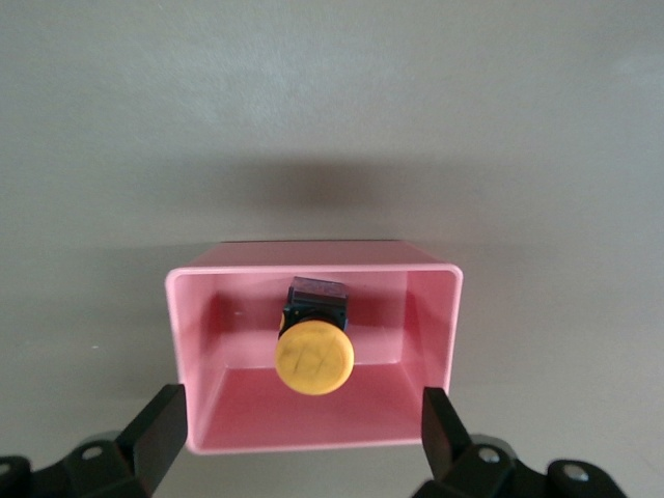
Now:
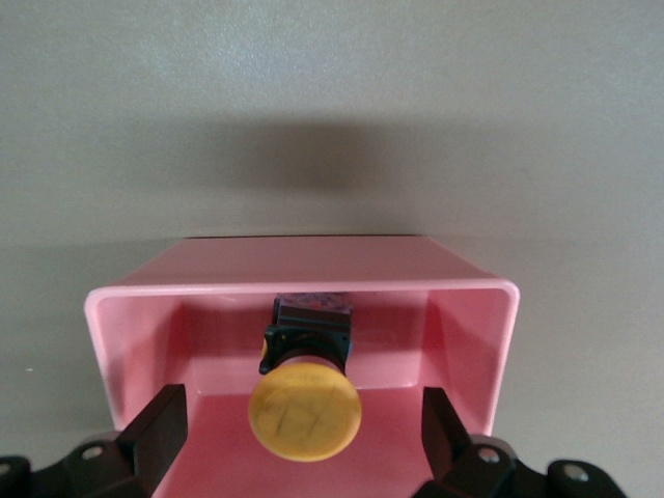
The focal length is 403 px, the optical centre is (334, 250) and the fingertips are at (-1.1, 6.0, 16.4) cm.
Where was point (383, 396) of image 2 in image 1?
[373, 370]
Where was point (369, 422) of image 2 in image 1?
[362, 388]
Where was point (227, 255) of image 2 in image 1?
[257, 252]
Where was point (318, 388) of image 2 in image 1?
[324, 337]
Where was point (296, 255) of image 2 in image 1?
[306, 252]
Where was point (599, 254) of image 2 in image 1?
[537, 256]
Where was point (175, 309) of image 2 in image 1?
[213, 296]
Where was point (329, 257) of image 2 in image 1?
[330, 253]
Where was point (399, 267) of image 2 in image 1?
[379, 258]
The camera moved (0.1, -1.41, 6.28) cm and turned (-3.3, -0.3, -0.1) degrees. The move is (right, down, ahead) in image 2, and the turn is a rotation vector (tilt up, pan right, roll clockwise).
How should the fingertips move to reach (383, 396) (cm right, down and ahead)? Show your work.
In image 1: (373, 370)
Lens distortion: small
With the camera's turn undone = (373, 370) rotated by (3.3, 0.3, 0.1) degrees = (374, 345)
Disparity in y = 345 - 396 = -51 px
Pixels from centre = 345 - 250 = 95 px
Depth = (focal length · move down - pixels from centre · move ahead) / disparity = (403 · (-1.41) - 95 · 6.28) / (-51) = (-568.23 - 596.6) / (-51) = -1164.83 / (-51) = 22.8 cm
Right of the camera = (x - centre x) · depth / focal length = (383 - 334) · 22.8 / 403 = 2.8 cm
Down from the camera = (y - centre y) · depth / focal length = (396 - 250) · 22.8 / 403 = 8.3 cm
Offset = (right, down, depth) - fingertips = (2.8, 8.3, 22.8) - (-1.1, 6.0, 16.4) = (3.9, 2.3, 6.4) cm
Would the fingertips close on that exact spot? no
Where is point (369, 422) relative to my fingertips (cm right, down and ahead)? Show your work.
In image 1: (362, 388)
Lens distortion: small
With the camera's turn undone = (362, 388) rotated by (3.3, 0.3, 0.1) degrees = (363, 363)
Disparity in y = 363 - 422 = -59 px
Pixels from centre = 363 - 250 = 113 px
Depth = (focal length · move down - pixels from centre · move ahead) / disparity = (403 · (-1.41) - 113 · 6.28) / (-59) = (-568.23 - 709.64) / (-59) = -1277.87 / (-59) = 21.7 cm
Right of the camera = (x - centre x) · depth / focal length = (369 - 334) · 21.7 / 403 = 1.9 cm
Down from the camera = (y - centre y) · depth / focal length = (422 - 250) · 21.7 / 403 = 9.3 cm
Offset = (right, down, depth) - fingertips = (1.9, 9.3, 21.7) - (-1.1, 6.0, 16.4) = (3.0, 3.3, 5.3) cm
Would the fingertips close on that exact spot? no
